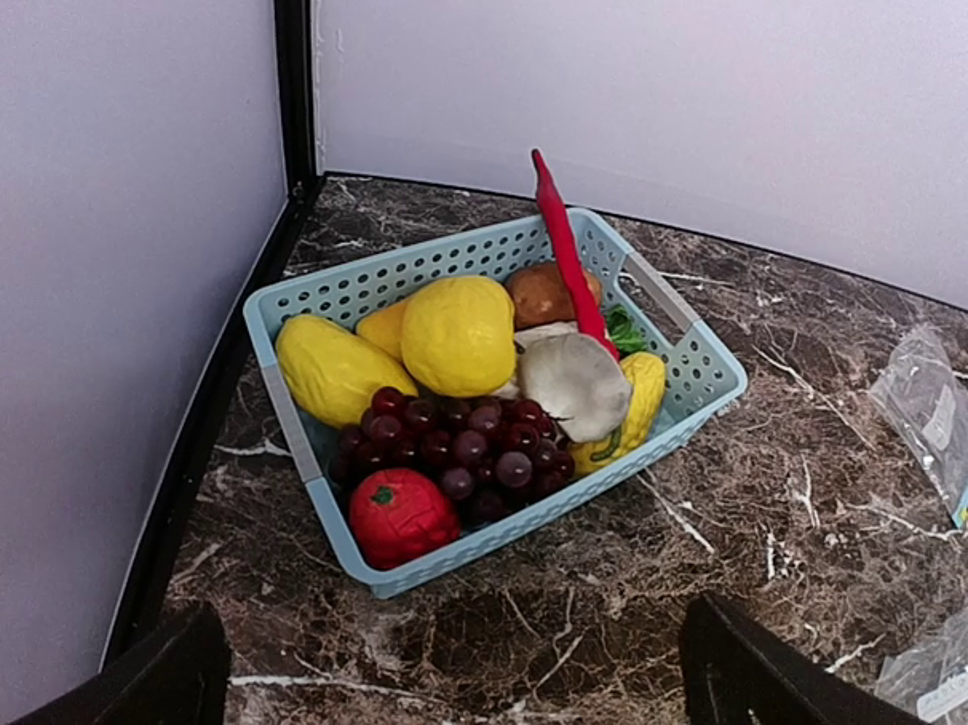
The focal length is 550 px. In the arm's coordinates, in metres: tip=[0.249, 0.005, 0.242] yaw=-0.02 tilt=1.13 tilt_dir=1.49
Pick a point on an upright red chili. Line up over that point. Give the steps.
Upright red chili: at (566, 246)
Going straight down, the gripper lands at: (401, 702)
Offset right in the picture ≈ 0.106 m
Offset up in the picture ≈ 0.296 m
Picture right, in the arm's axes = (cos(yaw), sin(yaw)) = (cos(-0.02), sin(-0.02)) = (1.000, -0.020)
Picture up, in the arm's axes = (-sin(yaw), cos(yaw)) = (0.020, 1.000)
Move = offset right * picture right + offset up * picture up = 0.106 * (1.000, -0.020) + 0.296 * (0.020, 1.000) = (0.112, 0.294) m
Target = tip + move = (0.249, 0.005) + (0.112, 0.294) = (0.361, 0.299) m
Length of the move = sqrt(0.112^2 + 0.294^2) = 0.315 m
Lined up before moving (within 0.02 m)? 0.315 >= 0.02, so no
